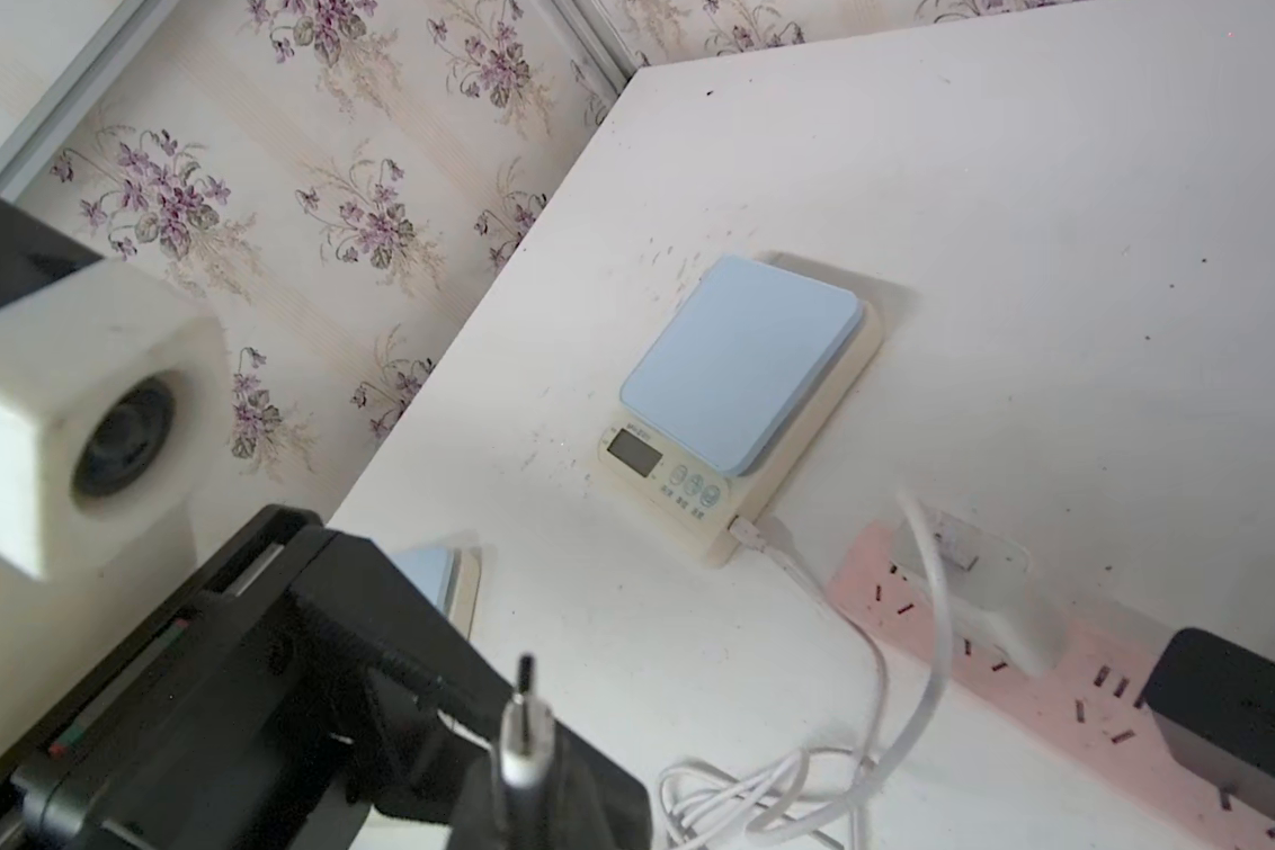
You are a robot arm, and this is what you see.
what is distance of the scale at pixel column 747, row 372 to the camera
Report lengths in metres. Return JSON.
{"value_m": 0.459}
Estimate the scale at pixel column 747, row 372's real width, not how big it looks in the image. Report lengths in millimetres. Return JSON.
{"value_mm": 168}
